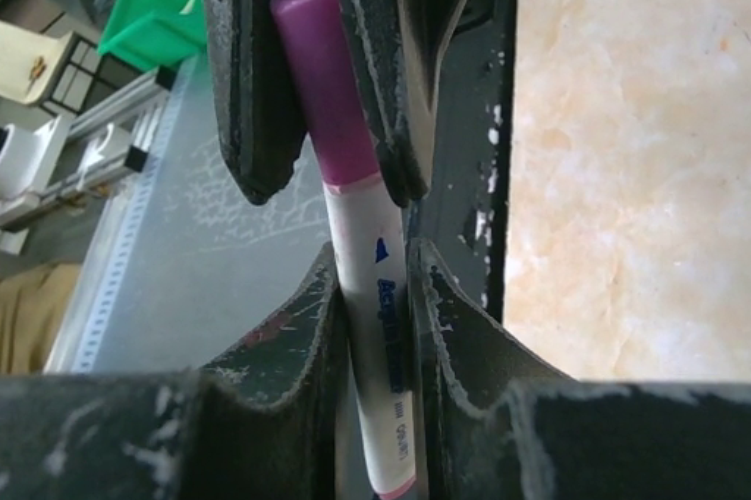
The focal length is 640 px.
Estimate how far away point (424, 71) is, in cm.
9.3
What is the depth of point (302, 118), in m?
0.092
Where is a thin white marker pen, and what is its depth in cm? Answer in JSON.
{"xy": [380, 377], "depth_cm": 12.1}
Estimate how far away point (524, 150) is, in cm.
38.2
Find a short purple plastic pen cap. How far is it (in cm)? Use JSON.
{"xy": [313, 69], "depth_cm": 8.6}
